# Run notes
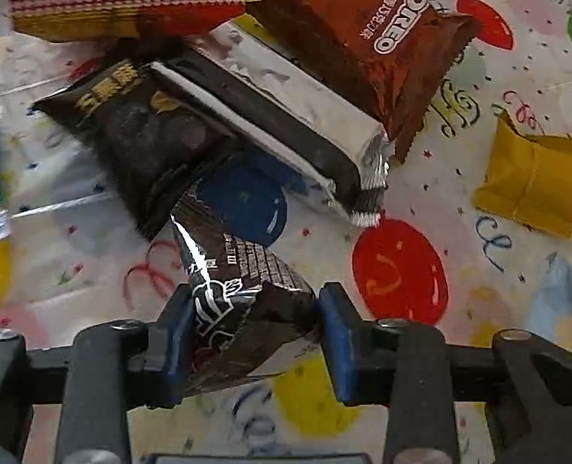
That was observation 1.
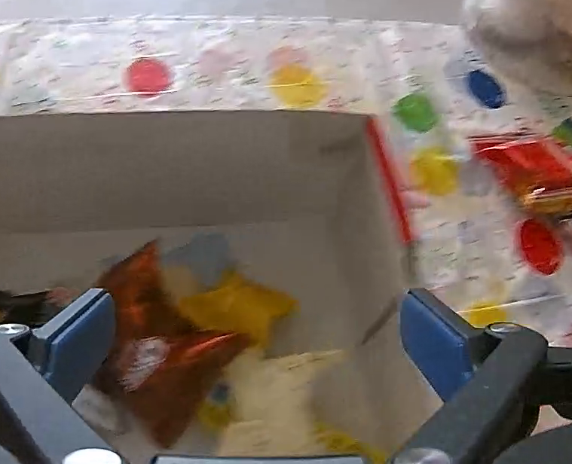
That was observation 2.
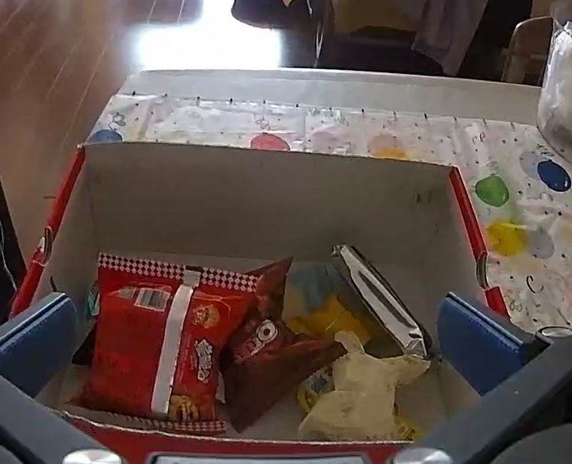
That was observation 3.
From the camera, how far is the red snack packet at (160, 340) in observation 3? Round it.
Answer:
Roughly 32cm from the viewpoint.
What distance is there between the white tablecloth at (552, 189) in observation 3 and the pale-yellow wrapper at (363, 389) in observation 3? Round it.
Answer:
I get 37cm.
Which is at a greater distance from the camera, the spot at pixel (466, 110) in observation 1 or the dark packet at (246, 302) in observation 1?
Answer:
The spot at pixel (466, 110) in observation 1.
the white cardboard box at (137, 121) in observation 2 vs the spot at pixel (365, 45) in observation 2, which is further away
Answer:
The spot at pixel (365, 45) in observation 2.
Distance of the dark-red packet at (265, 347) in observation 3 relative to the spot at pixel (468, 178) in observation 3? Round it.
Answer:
Roughly 33cm in a straight line.
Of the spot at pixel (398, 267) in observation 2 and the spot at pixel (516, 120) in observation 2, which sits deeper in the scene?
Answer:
The spot at pixel (516, 120) in observation 2 lies farther out.
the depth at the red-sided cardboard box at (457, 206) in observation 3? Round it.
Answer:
It's roughly 39cm from the lens.
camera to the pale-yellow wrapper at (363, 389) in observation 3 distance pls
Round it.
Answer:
Roughly 33cm.
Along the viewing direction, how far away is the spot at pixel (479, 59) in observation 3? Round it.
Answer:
The camera is 207cm from the spot at pixel (479, 59) in observation 3.
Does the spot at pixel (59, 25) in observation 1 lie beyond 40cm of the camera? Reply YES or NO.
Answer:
NO
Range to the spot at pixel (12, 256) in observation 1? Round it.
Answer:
I'd estimate 20cm.
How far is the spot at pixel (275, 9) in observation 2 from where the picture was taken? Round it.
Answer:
54cm or so.
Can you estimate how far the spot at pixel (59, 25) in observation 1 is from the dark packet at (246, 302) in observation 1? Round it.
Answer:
Estimated: 14cm.
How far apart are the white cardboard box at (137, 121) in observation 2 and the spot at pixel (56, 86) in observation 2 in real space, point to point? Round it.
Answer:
Estimated: 19cm.
